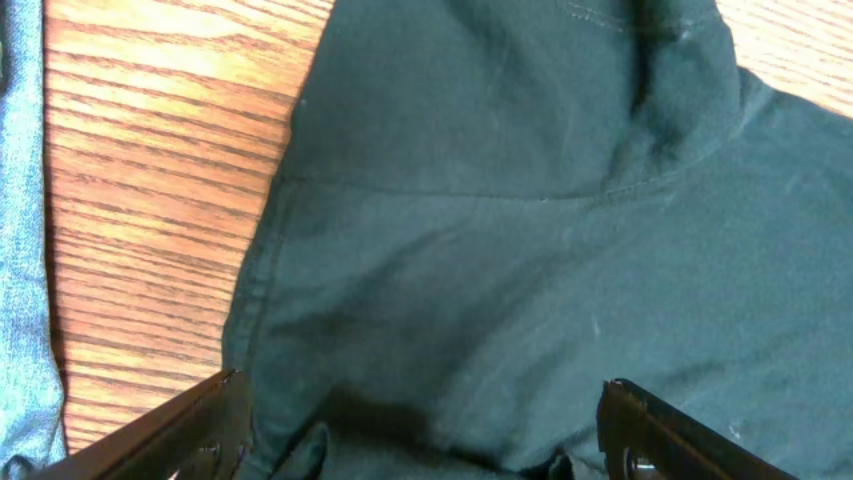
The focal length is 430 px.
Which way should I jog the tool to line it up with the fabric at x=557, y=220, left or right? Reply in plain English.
Horizontally, the fabric at x=557, y=220 is offset from the gripper to the right.
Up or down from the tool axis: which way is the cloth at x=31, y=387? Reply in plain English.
In the gripper's frame, pointing straight at the cloth at x=31, y=387 requires the gripper to move down.
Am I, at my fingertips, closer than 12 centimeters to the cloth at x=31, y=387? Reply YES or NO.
NO
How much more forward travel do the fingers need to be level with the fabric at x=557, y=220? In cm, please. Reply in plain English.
In the gripper's forward direction, the gap from the tips to the fabric at x=557, y=220 measures 8.7 centimeters.
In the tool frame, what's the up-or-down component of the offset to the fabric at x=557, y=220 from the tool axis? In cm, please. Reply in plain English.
In the end effector frame, the vertical misalignment between the approach axis and the fabric at x=557, y=220 is 0.4 centimeters up.
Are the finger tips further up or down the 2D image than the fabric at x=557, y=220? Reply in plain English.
In the 2D image, the finger tips appear further down.
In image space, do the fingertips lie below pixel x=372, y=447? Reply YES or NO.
NO.
